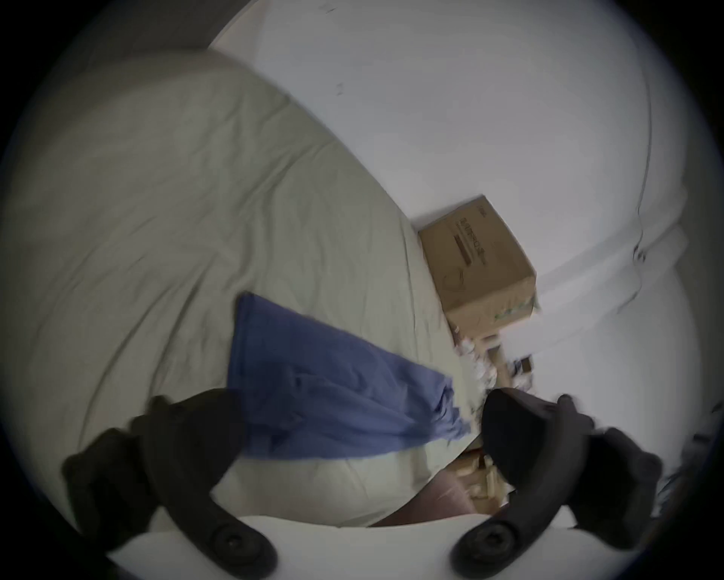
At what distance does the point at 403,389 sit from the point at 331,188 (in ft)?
1.599

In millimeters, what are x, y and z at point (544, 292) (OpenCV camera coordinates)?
(2041, 13, 1841)

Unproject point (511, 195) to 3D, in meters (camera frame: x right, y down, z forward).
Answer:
(0.966, -0.620, 1.080)

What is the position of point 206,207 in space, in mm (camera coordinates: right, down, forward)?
(-184, -98, 197)

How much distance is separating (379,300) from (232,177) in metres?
0.362

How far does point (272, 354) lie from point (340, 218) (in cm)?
35.0

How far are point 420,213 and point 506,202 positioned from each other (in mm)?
611

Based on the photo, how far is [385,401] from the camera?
0.327 m

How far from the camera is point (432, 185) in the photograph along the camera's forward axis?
1053mm

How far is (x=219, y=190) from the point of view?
0.718 ft

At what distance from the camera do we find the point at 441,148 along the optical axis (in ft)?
2.843

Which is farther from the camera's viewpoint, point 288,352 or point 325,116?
point 325,116

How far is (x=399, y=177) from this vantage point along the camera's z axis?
1.012m

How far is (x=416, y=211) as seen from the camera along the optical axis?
121.0cm

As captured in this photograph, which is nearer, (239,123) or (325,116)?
(239,123)

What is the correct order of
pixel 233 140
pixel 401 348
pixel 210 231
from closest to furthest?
1. pixel 210 231
2. pixel 233 140
3. pixel 401 348

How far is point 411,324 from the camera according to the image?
0.563 meters

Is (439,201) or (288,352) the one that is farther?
(439,201)

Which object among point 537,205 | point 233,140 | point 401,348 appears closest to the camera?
point 233,140

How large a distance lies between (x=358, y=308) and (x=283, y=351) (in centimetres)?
18.3

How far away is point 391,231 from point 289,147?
0.473 metres

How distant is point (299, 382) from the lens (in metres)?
0.214

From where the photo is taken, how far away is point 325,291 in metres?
0.322
